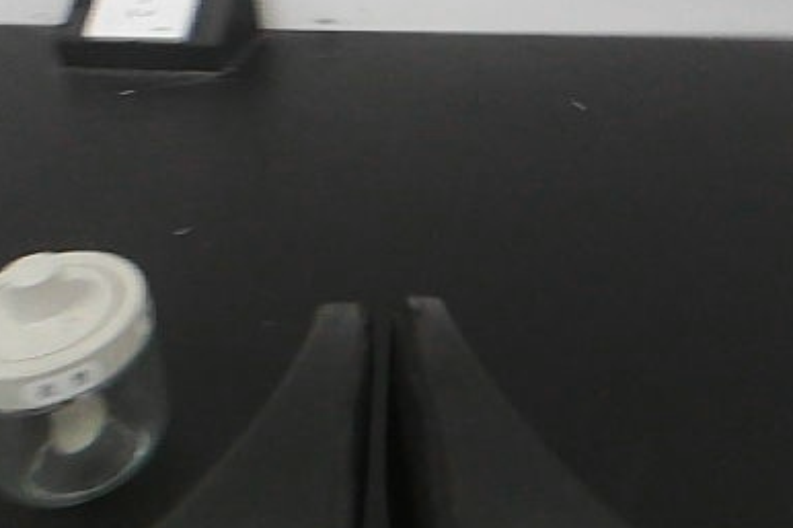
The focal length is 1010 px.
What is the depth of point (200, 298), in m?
0.550
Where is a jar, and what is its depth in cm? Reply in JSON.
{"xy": [48, 356], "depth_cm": 39.0}
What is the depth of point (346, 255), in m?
0.572
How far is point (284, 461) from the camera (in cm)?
8.3
